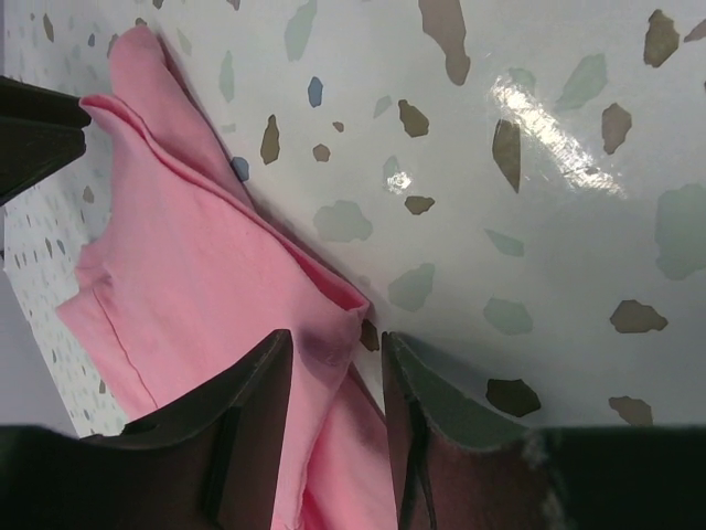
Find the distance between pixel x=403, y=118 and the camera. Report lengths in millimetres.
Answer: The depth is 129 mm.
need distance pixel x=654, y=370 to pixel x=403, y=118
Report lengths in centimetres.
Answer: approx 9.4 cm
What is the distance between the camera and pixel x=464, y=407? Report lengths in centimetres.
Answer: Looks like 8.2 cm.
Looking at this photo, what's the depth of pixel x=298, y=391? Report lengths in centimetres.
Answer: Looks like 16.6 cm.
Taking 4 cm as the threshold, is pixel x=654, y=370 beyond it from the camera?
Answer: yep
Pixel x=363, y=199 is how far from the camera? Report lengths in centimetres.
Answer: Around 14.6 cm.
